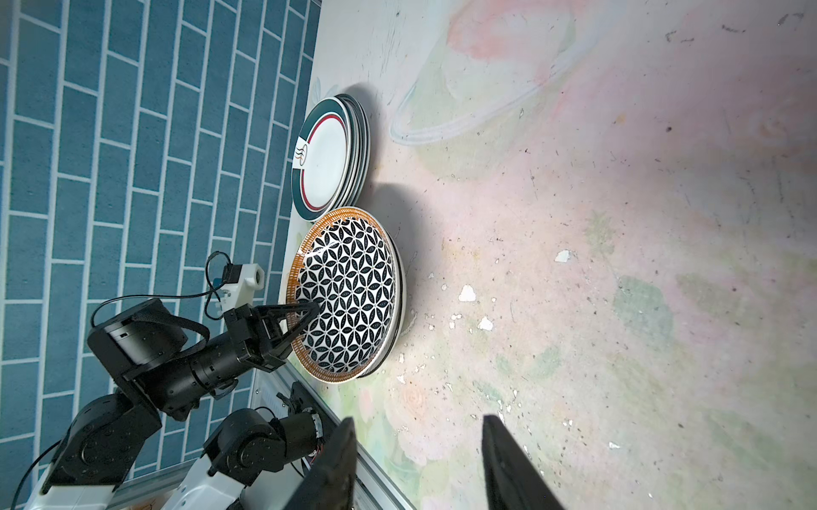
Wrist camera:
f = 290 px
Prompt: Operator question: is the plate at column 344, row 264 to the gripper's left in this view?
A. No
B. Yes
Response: B

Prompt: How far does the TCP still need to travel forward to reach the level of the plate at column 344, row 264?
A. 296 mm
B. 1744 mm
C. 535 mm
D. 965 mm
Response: A

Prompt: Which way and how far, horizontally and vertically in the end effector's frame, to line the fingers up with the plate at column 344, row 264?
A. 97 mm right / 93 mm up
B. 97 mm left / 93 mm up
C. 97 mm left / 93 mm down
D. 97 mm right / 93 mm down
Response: C

